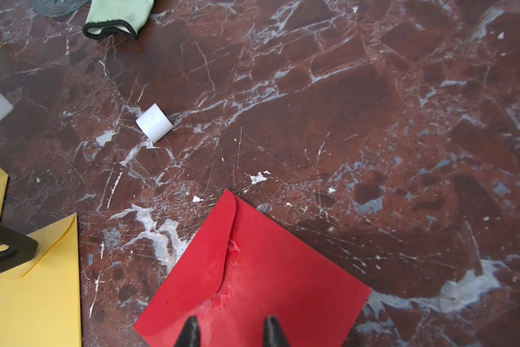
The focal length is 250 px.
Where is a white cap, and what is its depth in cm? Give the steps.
Location: (154, 124)
Edge pixels: (143, 132), (164, 114)
Size in pixels = √((164 - 143)² + (132 - 114)²) = 28 px
Physical size ≈ 2.2 cm
Depth = focal length × physical size / size in pixels = 250 × 2.2 / 28 = 19.6 cm
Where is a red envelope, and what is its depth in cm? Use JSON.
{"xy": [246, 273], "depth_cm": 16.7}
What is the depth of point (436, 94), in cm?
17.9
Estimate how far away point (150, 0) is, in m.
0.287
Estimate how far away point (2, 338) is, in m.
0.200
